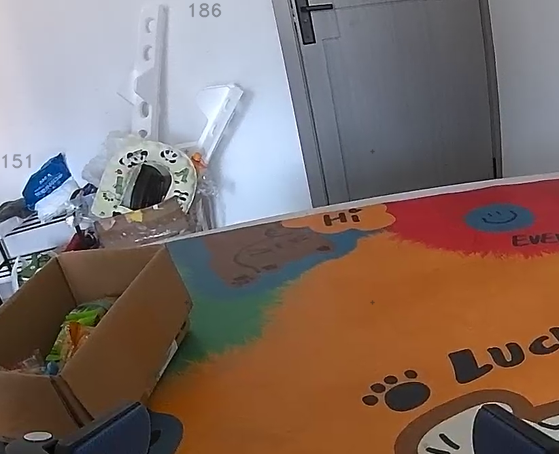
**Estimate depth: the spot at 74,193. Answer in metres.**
2.15 meters

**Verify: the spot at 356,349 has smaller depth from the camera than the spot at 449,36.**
yes

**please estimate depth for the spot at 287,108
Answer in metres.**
2.12 meters

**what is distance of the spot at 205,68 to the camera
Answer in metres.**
2.07 meters

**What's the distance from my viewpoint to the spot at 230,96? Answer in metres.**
1.99 meters

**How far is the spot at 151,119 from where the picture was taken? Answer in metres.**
2.04 meters

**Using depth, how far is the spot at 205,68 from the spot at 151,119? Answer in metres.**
0.31 meters

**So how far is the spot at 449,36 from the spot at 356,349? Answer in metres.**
1.90 meters

